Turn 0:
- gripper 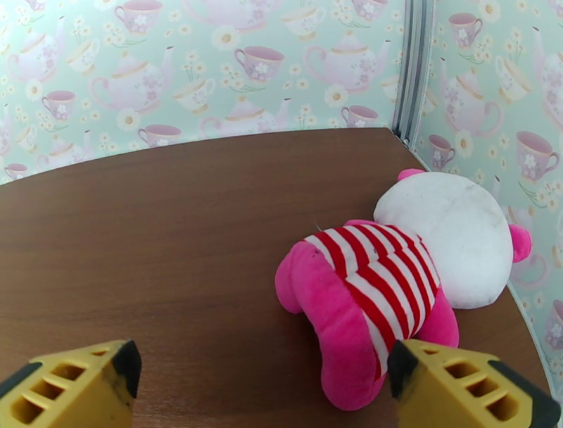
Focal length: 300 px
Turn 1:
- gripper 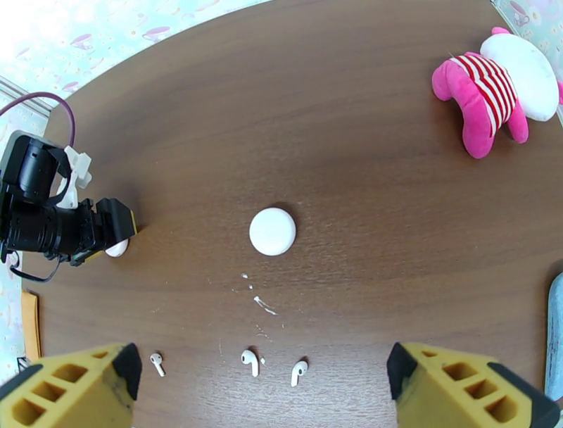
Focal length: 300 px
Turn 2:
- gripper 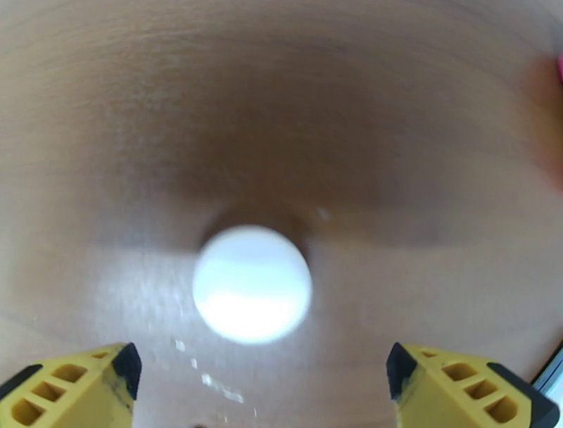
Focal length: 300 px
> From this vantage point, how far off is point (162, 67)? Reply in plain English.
Looks like 4.2 in.
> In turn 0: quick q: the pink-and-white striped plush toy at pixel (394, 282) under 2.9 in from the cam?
no
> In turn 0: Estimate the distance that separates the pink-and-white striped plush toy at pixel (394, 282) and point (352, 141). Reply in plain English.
About 11.7 in apart.
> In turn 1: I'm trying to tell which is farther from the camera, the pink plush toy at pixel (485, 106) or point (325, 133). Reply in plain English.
Farther: point (325, 133)
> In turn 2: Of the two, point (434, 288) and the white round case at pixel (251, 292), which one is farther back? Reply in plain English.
Point (434, 288) is the more distant one.
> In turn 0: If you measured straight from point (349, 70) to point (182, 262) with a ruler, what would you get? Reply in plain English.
Straight line: 14.6 in.
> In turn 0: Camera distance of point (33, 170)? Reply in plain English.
Roughly 16.1 in.
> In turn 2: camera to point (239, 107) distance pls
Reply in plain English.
That's 4.5 in.
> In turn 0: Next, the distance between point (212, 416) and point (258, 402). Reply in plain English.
Just about 1.2 in.
